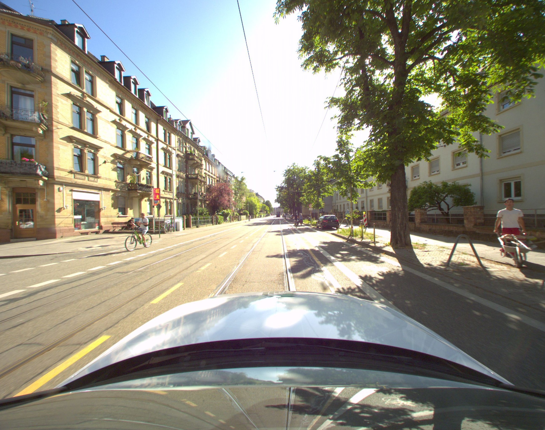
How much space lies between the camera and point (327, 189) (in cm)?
2586

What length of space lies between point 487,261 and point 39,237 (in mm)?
24784

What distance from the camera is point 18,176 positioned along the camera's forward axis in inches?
555

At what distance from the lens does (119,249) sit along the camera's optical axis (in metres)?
9.80

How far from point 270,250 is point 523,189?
16367mm

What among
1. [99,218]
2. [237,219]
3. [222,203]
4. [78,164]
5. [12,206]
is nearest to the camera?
[12,206]

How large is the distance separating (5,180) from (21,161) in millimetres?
1710

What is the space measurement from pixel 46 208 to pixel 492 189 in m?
32.3

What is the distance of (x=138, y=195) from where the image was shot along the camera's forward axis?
2446 centimetres

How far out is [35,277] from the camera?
5133 mm

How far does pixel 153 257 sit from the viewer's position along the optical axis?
7.52m

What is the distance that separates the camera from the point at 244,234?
1579 centimetres

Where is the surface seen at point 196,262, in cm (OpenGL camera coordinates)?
(-254, -152, -650)

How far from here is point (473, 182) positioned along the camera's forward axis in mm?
15889

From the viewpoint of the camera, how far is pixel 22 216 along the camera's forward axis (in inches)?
574

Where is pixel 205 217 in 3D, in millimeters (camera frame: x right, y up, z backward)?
(-10779, -561, -30912)

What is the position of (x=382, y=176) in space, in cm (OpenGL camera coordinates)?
(443, 156, -854)

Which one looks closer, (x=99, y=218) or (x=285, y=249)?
(x=285, y=249)

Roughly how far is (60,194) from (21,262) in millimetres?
11681

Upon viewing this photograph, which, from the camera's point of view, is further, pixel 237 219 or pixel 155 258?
pixel 237 219

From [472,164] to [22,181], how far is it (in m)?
33.3

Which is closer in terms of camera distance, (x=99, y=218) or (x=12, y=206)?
(x=12, y=206)

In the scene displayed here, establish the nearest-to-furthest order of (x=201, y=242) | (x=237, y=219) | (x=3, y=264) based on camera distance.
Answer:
1. (x=3, y=264)
2. (x=201, y=242)
3. (x=237, y=219)
